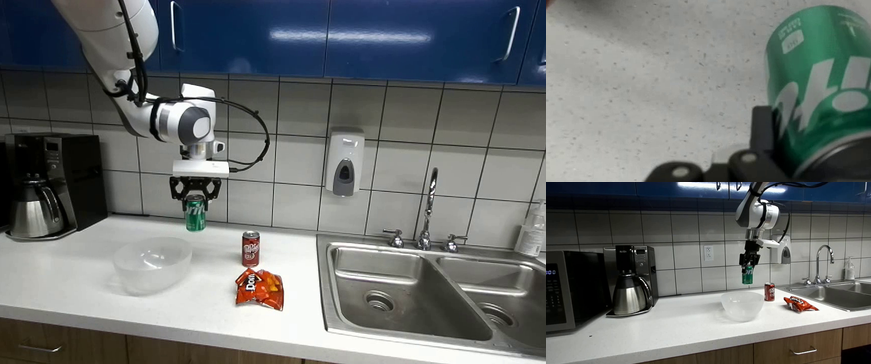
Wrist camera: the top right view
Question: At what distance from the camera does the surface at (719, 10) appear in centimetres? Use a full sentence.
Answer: Relative to the camera, the surface at (719, 10) sits at a depth of 33.7 cm.

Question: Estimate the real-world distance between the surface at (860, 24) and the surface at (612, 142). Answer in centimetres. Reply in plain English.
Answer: Straight-line distance, the surface at (860, 24) to the surface at (612, 142): 29.4 cm.

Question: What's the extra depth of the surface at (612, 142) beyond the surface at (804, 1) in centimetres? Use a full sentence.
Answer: The distance from the camera to the surface at (612, 142) minus the distance to the surface at (804, 1) comes out to 9.5 cm.

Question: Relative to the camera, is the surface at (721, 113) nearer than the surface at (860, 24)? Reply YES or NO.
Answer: NO.

